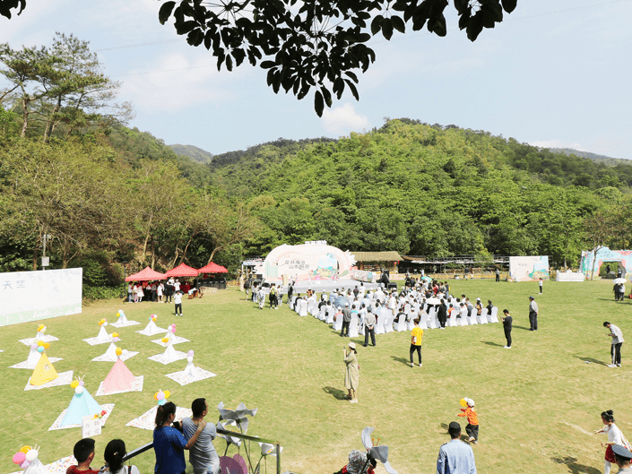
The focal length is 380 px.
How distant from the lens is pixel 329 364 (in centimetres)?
1065

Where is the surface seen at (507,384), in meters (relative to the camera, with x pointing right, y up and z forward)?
(4.55, -3.52, 9.18)

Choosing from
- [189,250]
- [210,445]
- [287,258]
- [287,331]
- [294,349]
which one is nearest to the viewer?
[210,445]

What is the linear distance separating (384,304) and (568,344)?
685 centimetres

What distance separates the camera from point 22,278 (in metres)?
15.1

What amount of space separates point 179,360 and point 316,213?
46.2 meters

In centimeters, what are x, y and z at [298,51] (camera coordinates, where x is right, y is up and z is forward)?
(-16, 168, 336)

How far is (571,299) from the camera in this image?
22.4 meters

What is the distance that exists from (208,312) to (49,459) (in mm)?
12806

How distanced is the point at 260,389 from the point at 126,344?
5.99m

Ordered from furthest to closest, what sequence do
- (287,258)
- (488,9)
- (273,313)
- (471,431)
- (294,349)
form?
1. (287,258)
2. (273,313)
3. (294,349)
4. (471,431)
5. (488,9)

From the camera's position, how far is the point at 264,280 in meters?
25.5

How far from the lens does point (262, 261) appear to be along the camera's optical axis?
3171 cm

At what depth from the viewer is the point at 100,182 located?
20993 millimetres

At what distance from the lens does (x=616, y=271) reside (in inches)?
1475

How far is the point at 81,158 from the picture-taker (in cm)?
2471

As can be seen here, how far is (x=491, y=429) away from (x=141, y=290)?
1948 centimetres

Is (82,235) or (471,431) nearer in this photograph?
(471,431)

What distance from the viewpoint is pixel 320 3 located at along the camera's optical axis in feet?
10.5

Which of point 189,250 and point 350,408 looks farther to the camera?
point 189,250

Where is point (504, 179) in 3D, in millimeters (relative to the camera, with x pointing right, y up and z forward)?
(34943, 10715, 70942)

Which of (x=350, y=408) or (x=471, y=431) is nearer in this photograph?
(x=471, y=431)

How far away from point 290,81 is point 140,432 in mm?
6406
